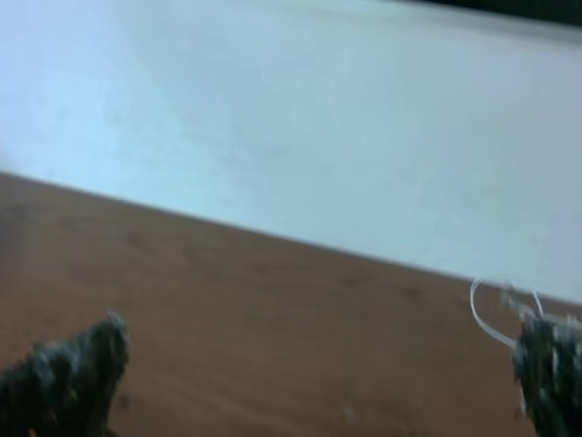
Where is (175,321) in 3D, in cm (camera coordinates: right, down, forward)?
(-13.2, 11.8, 46.0)

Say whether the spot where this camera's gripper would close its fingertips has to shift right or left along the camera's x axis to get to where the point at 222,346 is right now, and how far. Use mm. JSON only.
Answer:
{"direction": "left", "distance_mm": 79}

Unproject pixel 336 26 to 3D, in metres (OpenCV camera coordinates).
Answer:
(0.062, -0.259, 0.524)

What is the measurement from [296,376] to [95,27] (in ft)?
1.88

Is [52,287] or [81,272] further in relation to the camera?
[81,272]

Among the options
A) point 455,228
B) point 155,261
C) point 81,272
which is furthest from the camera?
point 455,228

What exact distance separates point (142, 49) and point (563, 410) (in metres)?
0.66

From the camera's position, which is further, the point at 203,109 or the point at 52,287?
the point at 203,109

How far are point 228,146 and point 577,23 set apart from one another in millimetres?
498

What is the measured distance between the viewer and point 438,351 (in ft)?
1.53

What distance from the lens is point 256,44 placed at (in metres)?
0.56

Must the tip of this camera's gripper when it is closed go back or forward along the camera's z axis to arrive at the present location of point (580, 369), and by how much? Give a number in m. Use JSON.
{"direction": "back", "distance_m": 0.026}

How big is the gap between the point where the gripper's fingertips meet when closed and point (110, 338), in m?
0.05

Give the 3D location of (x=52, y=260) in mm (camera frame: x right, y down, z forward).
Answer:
(-314, 55, 533)

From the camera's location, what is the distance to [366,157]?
0.59 meters

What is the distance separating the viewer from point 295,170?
2.037ft

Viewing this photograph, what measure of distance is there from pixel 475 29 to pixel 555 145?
0.19 metres

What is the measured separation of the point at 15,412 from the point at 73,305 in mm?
449

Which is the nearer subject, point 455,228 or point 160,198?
point 455,228

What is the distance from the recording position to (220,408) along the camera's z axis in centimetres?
36.6

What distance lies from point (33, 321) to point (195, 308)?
0.17 meters

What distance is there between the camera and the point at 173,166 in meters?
0.67

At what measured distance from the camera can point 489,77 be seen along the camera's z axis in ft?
1.66

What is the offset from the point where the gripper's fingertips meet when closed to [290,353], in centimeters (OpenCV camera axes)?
(-0.5, 11.5, 34.1)

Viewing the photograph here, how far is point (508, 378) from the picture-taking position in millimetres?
439

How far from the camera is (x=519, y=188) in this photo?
55.5 cm

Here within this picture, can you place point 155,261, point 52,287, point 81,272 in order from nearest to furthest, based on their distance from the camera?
point 52,287
point 81,272
point 155,261
